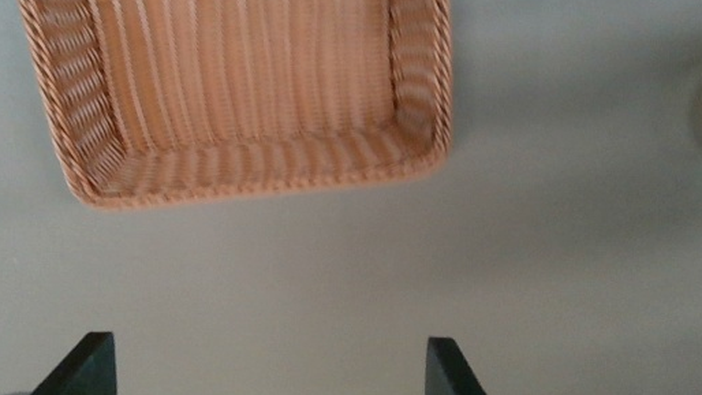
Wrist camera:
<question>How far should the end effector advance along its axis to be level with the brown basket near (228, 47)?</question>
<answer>13.7 inches</answer>
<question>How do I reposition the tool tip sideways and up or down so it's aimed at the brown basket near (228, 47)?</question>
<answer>2.4 inches left, 5.7 inches up</answer>
